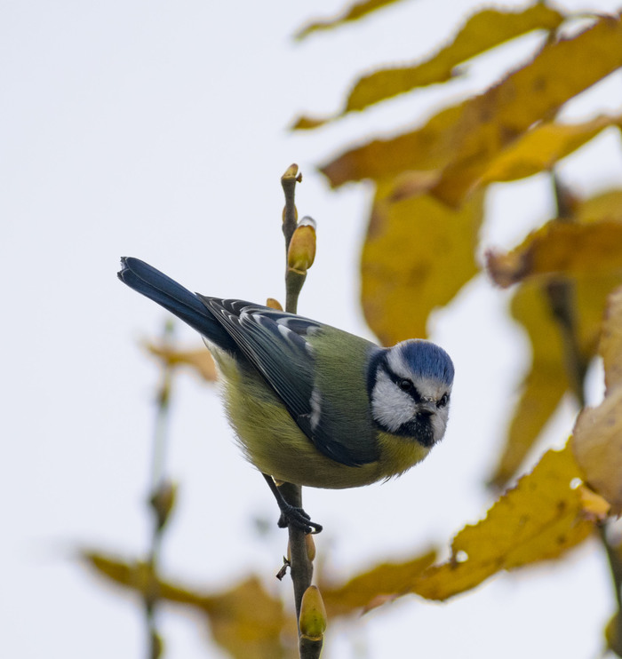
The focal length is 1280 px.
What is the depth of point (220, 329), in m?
0.378
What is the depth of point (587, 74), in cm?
24.2
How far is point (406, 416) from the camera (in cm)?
37.4
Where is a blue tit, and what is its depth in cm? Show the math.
Location: (313, 391)
Opposite edges: (118, 273), (427, 452)
Size in pixels = √((427 - 118)² + (452 - 273)²) = 357 px
Real size ≈ 10.3 cm
Distance from the camera = focal length × real size / size in pixels = 1280 × 10.3 / 357 = 36.9 cm
